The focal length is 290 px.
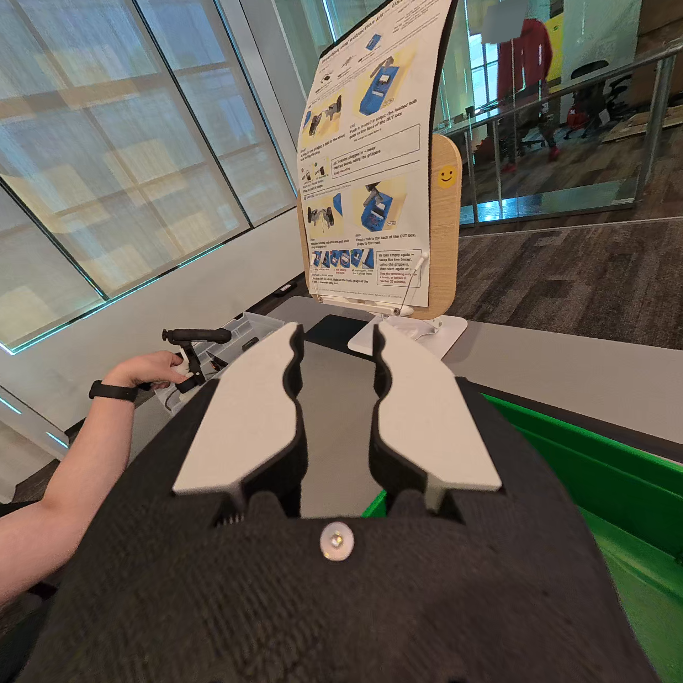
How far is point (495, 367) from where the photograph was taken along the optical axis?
465 mm

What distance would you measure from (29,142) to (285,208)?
208.8 cm

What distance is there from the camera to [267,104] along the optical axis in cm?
300.1

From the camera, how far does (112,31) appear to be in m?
2.218

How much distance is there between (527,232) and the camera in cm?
240.9

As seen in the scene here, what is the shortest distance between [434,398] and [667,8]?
238.17 inches

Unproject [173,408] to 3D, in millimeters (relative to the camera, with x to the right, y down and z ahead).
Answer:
(-391, 156, 668)

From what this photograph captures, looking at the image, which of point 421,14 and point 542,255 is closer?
point 421,14

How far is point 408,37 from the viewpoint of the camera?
36.0 centimetres

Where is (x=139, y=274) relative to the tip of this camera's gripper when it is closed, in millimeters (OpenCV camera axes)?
(-1822, -598, 2438)

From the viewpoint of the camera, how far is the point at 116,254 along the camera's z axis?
8.055 ft

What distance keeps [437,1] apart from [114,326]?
2.994 metres

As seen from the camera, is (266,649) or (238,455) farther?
(238,455)

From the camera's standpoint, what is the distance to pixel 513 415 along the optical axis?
291 mm

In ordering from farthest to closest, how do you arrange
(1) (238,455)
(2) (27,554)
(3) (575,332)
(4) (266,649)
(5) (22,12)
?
(5) (22,12), (3) (575,332), (2) (27,554), (1) (238,455), (4) (266,649)

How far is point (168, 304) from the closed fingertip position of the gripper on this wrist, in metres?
3.081

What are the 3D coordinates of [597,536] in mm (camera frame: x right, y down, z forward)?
(238, 181, 266)

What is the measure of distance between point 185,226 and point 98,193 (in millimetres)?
647

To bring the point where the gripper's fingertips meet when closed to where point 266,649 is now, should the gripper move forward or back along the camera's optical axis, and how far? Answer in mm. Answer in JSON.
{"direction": "back", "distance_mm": 106}

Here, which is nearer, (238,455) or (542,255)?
(238,455)

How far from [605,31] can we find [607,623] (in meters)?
6.222

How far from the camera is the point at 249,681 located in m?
0.037

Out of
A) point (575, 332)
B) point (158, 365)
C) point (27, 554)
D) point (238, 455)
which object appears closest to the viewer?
point (238, 455)

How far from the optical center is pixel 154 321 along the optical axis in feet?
8.779

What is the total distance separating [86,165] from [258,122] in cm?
167.8

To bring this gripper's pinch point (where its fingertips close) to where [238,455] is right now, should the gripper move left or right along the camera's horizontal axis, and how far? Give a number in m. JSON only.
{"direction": "left", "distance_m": 0.024}

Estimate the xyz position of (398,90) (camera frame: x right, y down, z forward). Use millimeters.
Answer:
(73, -321, 366)
